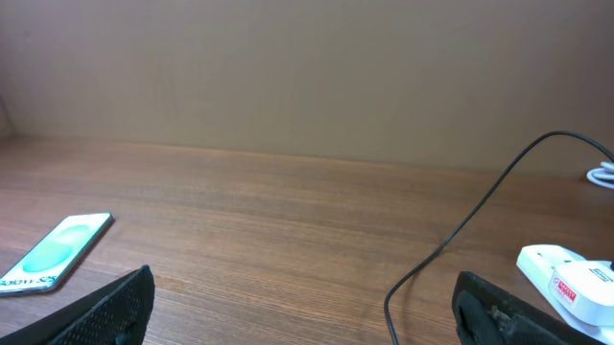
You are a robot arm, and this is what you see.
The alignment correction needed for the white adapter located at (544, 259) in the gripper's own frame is 249 mm right and 146 mm down.
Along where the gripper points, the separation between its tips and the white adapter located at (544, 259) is 184 mm.
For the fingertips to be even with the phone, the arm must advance 197 mm.
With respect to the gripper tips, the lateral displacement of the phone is 306 mm left.
